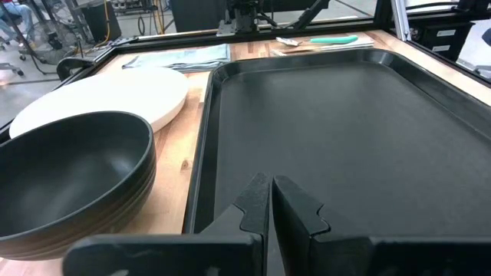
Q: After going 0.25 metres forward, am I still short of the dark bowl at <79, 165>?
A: no
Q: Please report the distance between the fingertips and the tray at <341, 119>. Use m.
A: 0.28
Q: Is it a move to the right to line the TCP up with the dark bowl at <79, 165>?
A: no
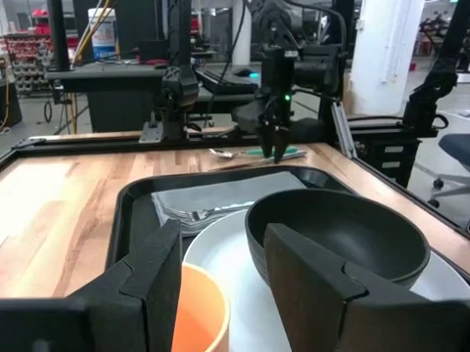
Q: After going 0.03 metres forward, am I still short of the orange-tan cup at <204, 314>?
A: yes
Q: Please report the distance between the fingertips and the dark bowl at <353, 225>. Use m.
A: 0.28
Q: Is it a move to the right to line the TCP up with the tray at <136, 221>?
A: no
